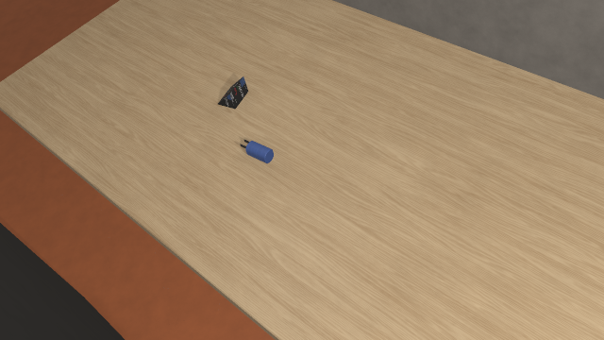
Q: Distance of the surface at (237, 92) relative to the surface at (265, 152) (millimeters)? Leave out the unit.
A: 183
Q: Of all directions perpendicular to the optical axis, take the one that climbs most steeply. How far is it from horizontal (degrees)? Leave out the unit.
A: 39
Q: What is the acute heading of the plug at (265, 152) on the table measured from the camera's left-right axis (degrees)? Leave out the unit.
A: 35
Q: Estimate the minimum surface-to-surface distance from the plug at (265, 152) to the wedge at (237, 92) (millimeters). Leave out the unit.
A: 112
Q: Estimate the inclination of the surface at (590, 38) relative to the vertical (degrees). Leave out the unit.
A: 0
